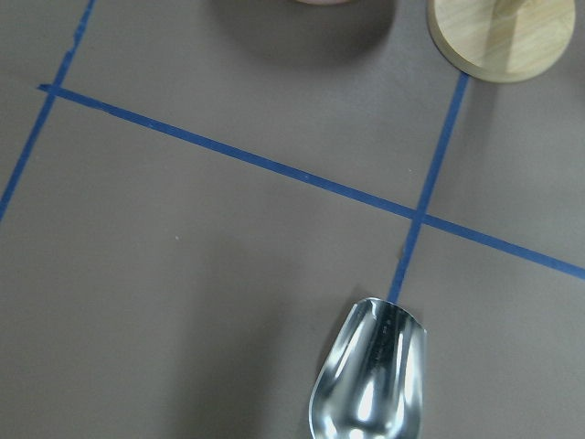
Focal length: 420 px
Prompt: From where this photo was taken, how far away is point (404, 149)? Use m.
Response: I'd say 0.430 m.

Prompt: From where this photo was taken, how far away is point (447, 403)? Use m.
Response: I'd say 0.400 m.

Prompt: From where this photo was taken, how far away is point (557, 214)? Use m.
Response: I'd say 0.419 m.

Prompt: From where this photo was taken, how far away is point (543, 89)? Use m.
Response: I'd say 0.437 m.

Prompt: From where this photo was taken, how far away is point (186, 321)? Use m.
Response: I'd say 0.412 m.

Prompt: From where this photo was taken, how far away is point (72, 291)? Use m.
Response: I'd say 0.418 m.

